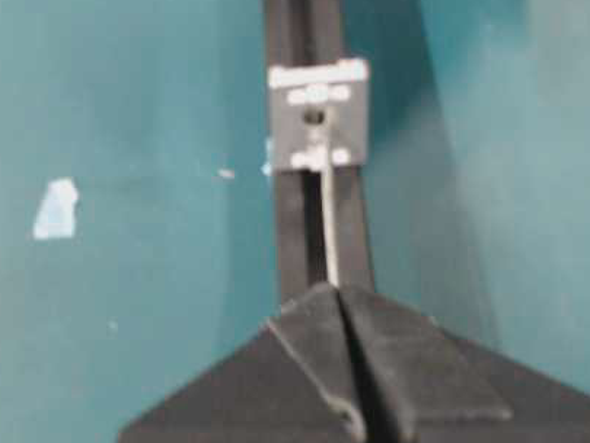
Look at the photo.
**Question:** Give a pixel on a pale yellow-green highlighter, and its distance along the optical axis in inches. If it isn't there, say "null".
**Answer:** null

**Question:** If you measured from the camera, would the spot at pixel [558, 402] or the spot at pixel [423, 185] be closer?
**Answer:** spot at pixel [558, 402]

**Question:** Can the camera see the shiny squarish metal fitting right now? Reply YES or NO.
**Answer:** YES

